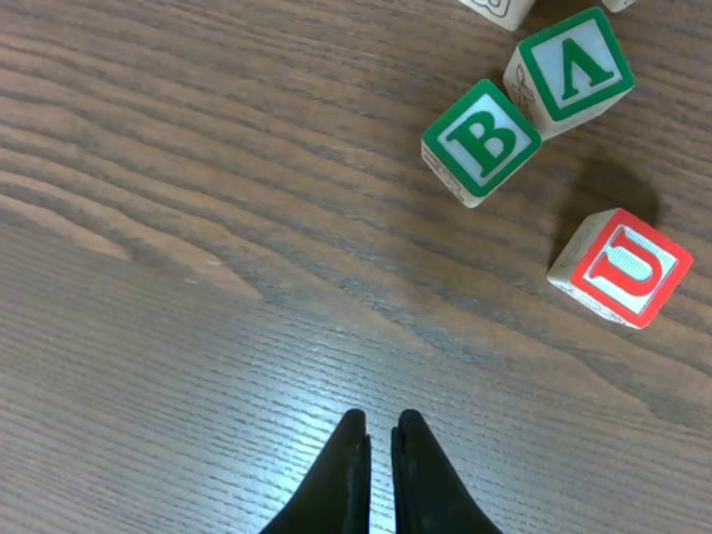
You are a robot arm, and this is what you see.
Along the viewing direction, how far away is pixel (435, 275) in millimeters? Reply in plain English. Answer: Around 192 mm.
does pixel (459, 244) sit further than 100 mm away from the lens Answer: yes
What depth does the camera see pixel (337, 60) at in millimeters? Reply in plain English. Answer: Approximately 197 mm.
